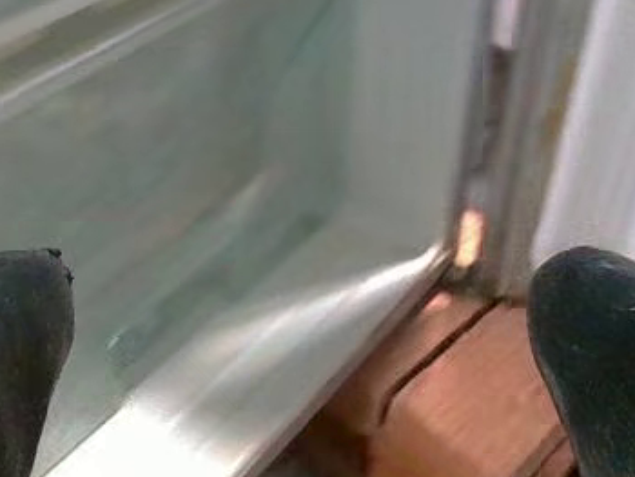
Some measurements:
Of pixel (634,151) and pixel (405,378), which lies nearer to the camera?
A: pixel (405,378)
B: pixel (634,151)
B
Check: pixel (445,218) nearer than 30 centimetres to camera?
A: Yes
B: No
B
Pixel (378,17) is how far from the camera?
A: 47.0 centimetres
B: 23.6 centimetres
C: 11.9 centimetres
D: 6.0 centimetres
A
What distance separates pixel (528,38) from the camera?
A: 24.4 centimetres
B: 14.0 centimetres
C: 42.7 centimetres
C
Where along the depth axis is pixel (561,51), counting from the camera?
A: 431.6 centimetres
B: 91.1 centimetres
C: 198.3 centimetres
D: 41.9 centimetres
D
Less than 80 centimetres from the camera: is that where pixel (530,44) is?
A: Yes
B: No
A
What is the Euclidean distance between pixel (634,151) and pixel (530,44)?
A: 4.3 centimetres
B: 2.1 centimetres
C: 18.6 centimetres
D: 9.0 centimetres
D
